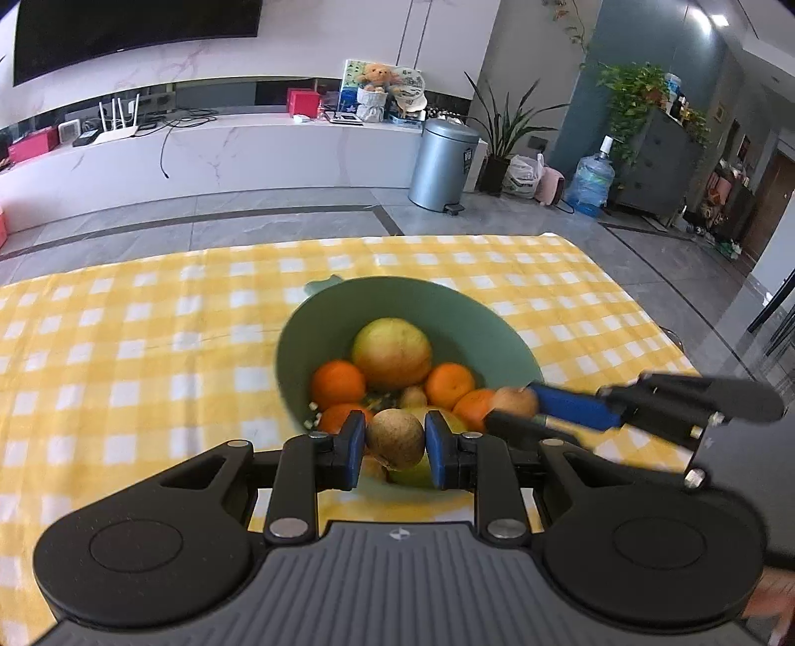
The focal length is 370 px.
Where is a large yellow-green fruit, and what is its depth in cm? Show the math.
Location: (390, 351)
Opposite edges: (352, 354), (431, 354)
Size in the image = 431 - 352 = 79 px
Actual size ≈ 6.7 cm
Distance from the camera = focal length × actual size / size in the image = 370 × 6.7 / 79 = 31.4 cm
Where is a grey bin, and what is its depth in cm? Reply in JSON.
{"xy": [448, 144], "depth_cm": 143.1}
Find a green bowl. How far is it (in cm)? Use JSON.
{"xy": [465, 333], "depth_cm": 33.7}
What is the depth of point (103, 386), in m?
0.26
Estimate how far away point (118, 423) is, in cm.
24.1
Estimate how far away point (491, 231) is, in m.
1.64
